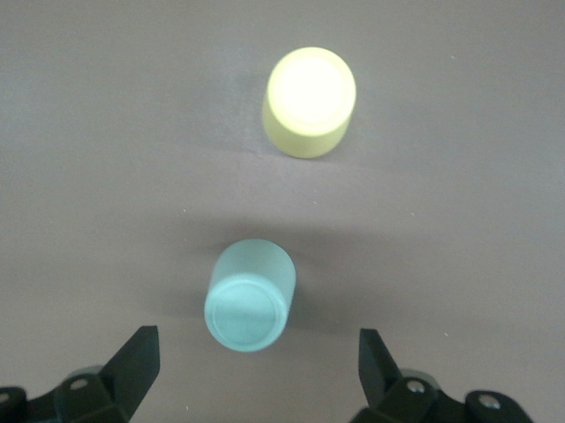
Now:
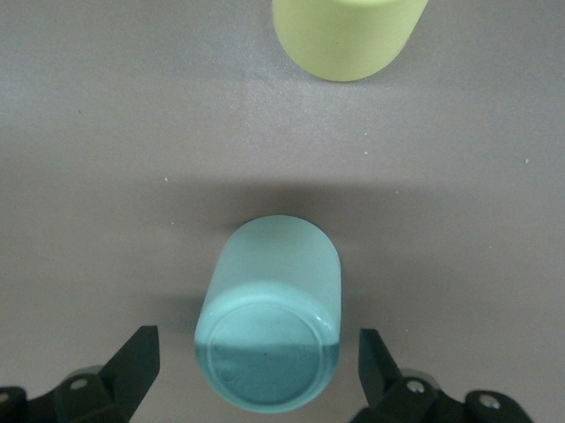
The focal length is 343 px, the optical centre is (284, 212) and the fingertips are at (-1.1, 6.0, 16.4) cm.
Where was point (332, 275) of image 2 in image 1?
[290, 279]
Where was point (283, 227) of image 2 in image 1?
[261, 245]
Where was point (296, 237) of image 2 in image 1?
[268, 253]
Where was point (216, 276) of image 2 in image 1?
[216, 272]
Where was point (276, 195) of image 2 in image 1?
[256, 226]
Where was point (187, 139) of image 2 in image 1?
[201, 186]
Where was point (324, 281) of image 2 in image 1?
[285, 280]
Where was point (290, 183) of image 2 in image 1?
[266, 219]
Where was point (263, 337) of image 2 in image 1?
[245, 305]
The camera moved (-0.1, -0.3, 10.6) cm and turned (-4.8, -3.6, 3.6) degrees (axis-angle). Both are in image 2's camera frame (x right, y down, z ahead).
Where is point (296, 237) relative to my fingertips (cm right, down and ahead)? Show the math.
In image 1: (268, 253)
Lens distortion: small
With the camera's turn undone = (268, 253) rotated by (4.8, 3.6, -3.6) degrees = (291, 224)
Parallax in y = 224 - 237 = -13 px
Pixels from centre = 224 - 212 = 12 px
Depth = (focal length * move down - pixels from centre * move ahead) / parallax = (343 * (-0.3) - 12 * 10.6) / (-13) = (-102.9 - 127.2) / (-13) = -230.1 / (-13) = 17.7 cm
Right of the camera = (x - centre x) * depth / focal length = (296 - 284) * 17.7 / 343 = 0.6 cm
Down from the camera = (y - centre y) * depth / focal length = (237 - 212) * 17.7 / 343 = 1.3 cm
Offset = (right, down, depth) - fingertips = (0.6, 1.3, 17.7) - (-1.1, 6.0, 16.4) = (1.7, -4.7, 1.3) cm
Between the fingers? no
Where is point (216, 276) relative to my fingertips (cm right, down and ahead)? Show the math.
In image 1: (216, 272)
Lens distortion: small
With the camera's turn undone = (216, 272) rotated by (4.8, 3.6, -3.6) degrees = (242, 246)
Parallax in y = 246 - 276 = -30 px
Pixels from centre = 246 - 212 = 34 px
Depth = (focal length * move down - pixels from centre * move ahead) / parallax = (343 * (-0.3) - 34 * 10.6) / (-30) = (-102.9 - 360.4) / (-30) = -463.3 / (-30) = 15.4 cm
Right of the camera = (x - centre x) * depth / focal length = (216 - 284) * 15.4 / 343 = -3.1 cm
Down from the camera = (y - centre y) * depth / focal length = (276 - 212) * 15.4 / 343 = 2.9 cm
Offset = (right, down, depth) - fingertips = (-3.1, 2.9, 15.4) - (-1.1, 6.0, 16.4) = (-2.0, -3.1, -1.0) cm
Between the fingers? no
